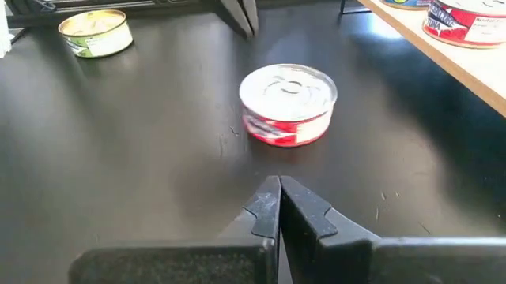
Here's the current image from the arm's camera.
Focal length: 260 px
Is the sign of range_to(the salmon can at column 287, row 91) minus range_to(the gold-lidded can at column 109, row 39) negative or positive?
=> Negative.
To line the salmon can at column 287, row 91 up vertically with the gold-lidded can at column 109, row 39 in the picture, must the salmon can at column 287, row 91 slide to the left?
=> Yes.
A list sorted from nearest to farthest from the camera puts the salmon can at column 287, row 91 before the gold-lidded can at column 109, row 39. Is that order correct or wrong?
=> Correct.
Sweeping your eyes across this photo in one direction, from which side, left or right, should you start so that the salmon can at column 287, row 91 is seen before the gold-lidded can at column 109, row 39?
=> Right.
